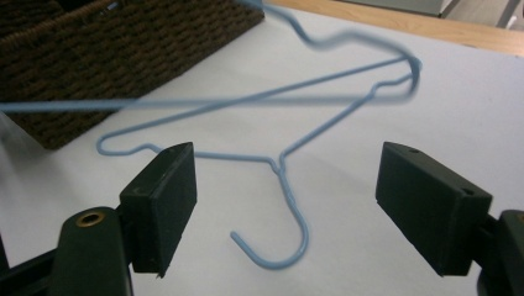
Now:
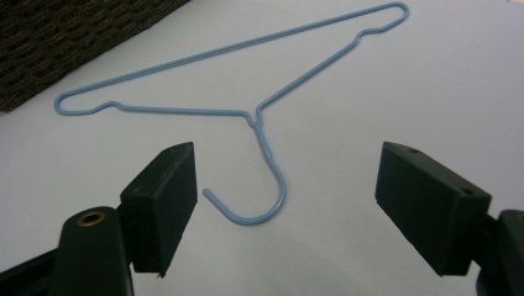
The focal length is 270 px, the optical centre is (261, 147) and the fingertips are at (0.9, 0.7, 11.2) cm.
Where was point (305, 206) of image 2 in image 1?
[327, 252]
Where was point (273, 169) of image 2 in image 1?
[296, 215]
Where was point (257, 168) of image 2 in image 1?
[281, 213]
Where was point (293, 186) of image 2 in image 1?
[315, 233]
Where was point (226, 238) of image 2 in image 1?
[252, 281]
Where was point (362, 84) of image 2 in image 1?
[378, 134]
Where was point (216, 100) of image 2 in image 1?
[243, 146]
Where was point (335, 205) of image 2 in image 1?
[355, 252]
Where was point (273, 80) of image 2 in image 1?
[295, 128]
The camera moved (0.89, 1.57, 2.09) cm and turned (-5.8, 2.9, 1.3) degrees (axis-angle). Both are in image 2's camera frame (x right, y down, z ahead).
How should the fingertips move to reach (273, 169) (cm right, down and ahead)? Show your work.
Match in image 1: (296, 215)
Lens distortion: small
With the camera's turn undone = (296, 215) rotated by (5.8, -2.9, -1.3) degrees = (283, 186)
Disparity in y = 186 − 169 = 17 px
Pixels from centre = 186 − 147 = 39 px
Depth = (focal length × move down − pixels from centre × move ahead) ÷ disparity = (270 × 1.57 − 39 × 2.09) ÷ 17 = (423.9 − 81.51) ÷ 17 = 342.39 ÷ 17 = 20.1 cm
Right of the camera = (x − centre x) × depth ÷ focal length = (273 − 261) × 20.1 ÷ 270 = 0.9 cm
Down from the camera = (y − centre y) × depth ÷ focal length = (169 − 147) × 20.1 ÷ 270 = 1.6 cm
From the fingertips = (right, down, depth) − fingertips = (0.9, 1.6, 20.1) − (0.9, 0.7, 11.2) = (0.0, 0.9, 8.9) cm
Between the fingers? no
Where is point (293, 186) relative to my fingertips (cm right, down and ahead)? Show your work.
Match in image 1: (315, 233)
Lens distortion: small
With the camera's turn undone = (315, 233) rotated by (5.8, -2.9, -1.3) degrees = (301, 202)
Disparity in y = 202 − 186 = 16 px
Pixels from centre = 202 − 147 = 55 px
Depth = (focal length × move down − pixels from centre × move ahead) ÷ disparity = (270 × 1.57 − 55 × 2.09) ÷ 16 = (423.9 − 114.95) ÷ 16 = 308.95 ÷ 16 = 19.3 cm
Right of the camera = (x − centre x) × depth ÷ focal length = (293 − 261) × 19.3 ÷ 270 = 2.3 cm
Down from the camera = (y − centre y) × depth ÷ focal length = (186 − 147) × 19.3 ÷ 270 = 2.8 cm
From the fingertips = (right, down, depth) − fingertips = (2.3, 2.8, 19.3) − (0.9, 0.7, 11.2) = (1.4, 2.1, 8.1) cm
Between the fingers? no
